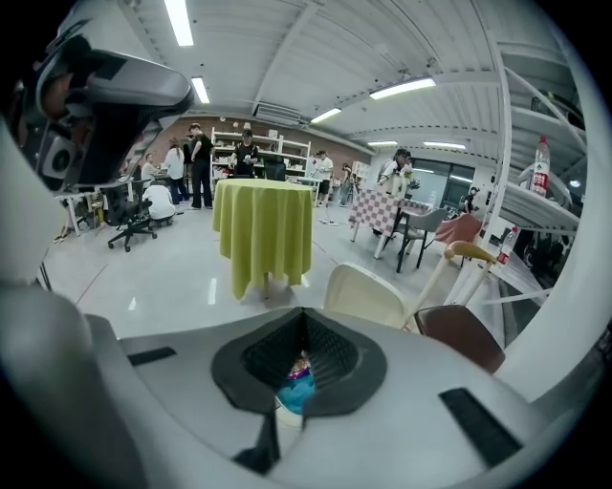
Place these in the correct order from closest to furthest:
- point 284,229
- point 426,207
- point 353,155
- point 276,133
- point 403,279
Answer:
point 284,229, point 403,279, point 426,207, point 276,133, point 353,155

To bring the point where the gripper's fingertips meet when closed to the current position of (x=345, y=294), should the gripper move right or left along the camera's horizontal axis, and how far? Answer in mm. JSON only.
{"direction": "right", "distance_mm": 106}

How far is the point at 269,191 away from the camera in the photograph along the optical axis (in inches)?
25.45

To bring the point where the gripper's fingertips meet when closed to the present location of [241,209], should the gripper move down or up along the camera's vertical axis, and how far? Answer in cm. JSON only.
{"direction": "up", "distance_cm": 20.0}

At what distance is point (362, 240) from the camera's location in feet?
7.09

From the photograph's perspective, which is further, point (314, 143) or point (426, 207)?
point (314, 143)

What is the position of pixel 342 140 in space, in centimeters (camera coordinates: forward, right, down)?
(485.8, 144.6, -381.8)

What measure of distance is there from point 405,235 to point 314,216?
201.8 centimetres

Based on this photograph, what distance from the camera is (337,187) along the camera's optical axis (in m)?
5.42

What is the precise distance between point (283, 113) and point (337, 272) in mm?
4919

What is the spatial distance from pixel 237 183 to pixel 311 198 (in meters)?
0.42

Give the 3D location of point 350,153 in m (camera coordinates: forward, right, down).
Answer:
(5.337, 1.871, -3.585)

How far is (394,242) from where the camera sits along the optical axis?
230.3 centimetres

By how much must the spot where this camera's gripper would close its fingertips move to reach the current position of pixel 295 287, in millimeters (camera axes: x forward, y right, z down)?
(970, -66, 322)

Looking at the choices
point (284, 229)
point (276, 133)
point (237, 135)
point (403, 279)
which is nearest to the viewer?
point (284, 229)

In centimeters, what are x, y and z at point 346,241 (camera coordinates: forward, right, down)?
(205.1, 59.9, 2.6)

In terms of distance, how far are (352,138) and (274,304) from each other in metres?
6.18

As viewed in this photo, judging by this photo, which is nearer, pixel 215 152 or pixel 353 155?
pixel 215 152

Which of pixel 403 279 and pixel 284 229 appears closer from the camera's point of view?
pixel 284 229

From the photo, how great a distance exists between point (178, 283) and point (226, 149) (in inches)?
161.64

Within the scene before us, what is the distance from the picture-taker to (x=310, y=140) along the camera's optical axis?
4599mm

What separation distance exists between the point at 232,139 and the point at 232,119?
67.0 centimetres

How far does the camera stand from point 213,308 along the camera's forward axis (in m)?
0.78

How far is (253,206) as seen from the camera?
0.66m

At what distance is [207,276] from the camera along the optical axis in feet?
3.33

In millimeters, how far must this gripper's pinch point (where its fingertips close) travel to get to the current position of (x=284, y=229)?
641

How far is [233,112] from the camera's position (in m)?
3.28
